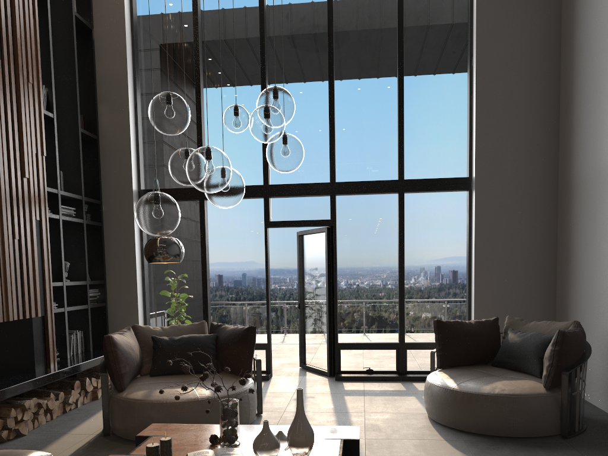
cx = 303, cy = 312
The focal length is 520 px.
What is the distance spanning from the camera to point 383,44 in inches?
255

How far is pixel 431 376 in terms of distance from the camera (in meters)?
4.96

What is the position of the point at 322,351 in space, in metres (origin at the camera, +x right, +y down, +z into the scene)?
(0.25, 0.53, 7.08)

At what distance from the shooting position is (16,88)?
486 cm

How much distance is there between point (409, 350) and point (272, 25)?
4502 millimetres

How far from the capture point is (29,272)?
500 cm

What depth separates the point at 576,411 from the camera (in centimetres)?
433

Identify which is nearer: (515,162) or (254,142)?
(515,162)

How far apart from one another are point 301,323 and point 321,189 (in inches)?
77.2

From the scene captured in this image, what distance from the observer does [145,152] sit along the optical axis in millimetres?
6916

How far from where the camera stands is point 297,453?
288 centimetres

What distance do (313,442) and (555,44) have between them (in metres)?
5.70

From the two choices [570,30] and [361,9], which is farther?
[361,9]

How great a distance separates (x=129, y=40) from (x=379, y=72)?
3210mm

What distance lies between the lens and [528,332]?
5164mm

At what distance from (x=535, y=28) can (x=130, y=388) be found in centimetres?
596

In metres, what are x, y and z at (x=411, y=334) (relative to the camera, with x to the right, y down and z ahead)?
(1.40, 0.28, 6.73)

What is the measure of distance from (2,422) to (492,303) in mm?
5322

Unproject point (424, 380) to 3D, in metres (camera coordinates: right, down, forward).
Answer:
(1.51, 0.85, 6.51)

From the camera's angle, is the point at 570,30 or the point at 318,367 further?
the point at 318,367

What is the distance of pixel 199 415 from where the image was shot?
429 centimetres
